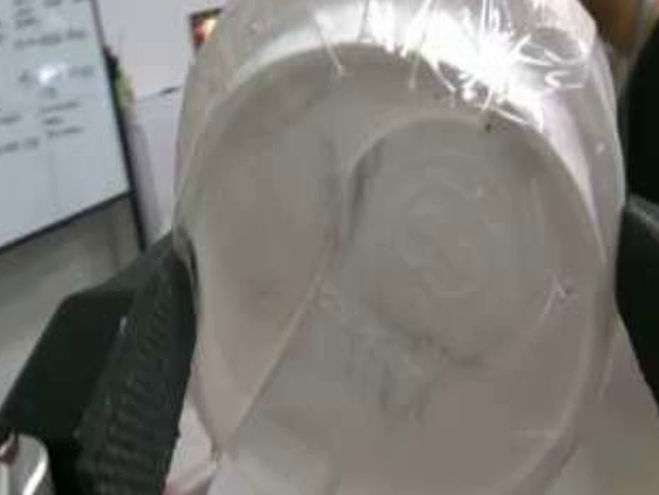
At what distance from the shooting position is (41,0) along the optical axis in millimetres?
2651

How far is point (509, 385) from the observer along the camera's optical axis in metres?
0.129

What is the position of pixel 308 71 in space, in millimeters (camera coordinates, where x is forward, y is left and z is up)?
(118, 3, 23)

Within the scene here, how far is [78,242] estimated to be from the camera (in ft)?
9.956

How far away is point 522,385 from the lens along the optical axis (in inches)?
5.06

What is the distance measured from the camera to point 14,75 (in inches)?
100.38

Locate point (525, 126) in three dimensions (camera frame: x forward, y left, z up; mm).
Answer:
(113, -33, 15)

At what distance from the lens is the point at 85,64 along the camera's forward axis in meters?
2.822

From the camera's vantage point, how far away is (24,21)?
2.587 meters

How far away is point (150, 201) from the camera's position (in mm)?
3115

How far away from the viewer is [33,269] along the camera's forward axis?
9.337ft
